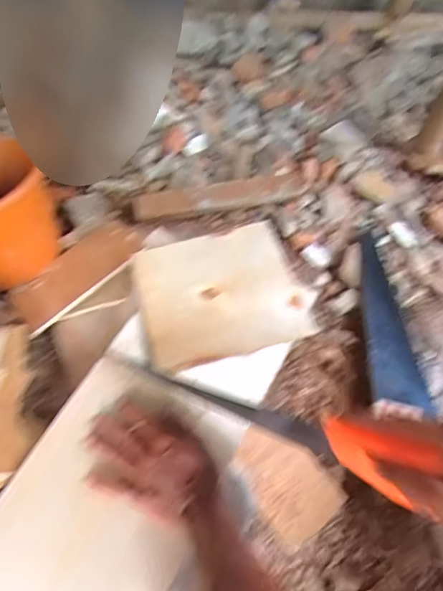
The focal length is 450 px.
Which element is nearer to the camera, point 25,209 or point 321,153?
point 25,209

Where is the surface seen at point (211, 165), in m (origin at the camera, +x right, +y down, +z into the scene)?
(-0.023, -0.307, 1.063)

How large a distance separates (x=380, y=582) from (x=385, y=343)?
345 mm

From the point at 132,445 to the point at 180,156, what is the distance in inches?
26.68

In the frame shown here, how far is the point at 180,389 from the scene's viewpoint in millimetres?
575

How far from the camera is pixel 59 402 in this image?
0.690 m

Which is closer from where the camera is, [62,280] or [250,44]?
[62,280]

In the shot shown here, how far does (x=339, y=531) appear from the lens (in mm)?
608

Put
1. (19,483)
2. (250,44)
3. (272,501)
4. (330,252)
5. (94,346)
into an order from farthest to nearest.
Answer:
(250,44), (330,252), (94,346), (272,501), (19,483)

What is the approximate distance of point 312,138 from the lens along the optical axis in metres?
1.071

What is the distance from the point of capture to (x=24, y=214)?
27.86 inches

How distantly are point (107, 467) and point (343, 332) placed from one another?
44.1cm

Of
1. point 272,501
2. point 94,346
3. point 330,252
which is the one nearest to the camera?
point 272,501

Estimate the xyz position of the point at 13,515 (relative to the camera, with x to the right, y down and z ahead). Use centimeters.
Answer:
(-24.8, 26.2, 53.7)

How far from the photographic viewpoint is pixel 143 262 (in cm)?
67.5

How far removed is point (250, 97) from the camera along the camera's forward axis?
1188 millimetres

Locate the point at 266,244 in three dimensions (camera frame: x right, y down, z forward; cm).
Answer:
(6.8, -7.8, 68.4)

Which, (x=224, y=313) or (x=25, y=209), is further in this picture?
(x=25, y=209)

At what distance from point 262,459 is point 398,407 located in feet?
0.693

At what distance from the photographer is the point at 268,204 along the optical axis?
0.930 metres

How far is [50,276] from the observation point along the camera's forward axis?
75.5 cm

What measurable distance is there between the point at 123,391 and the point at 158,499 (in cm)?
14.4

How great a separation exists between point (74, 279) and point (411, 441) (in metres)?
0.564
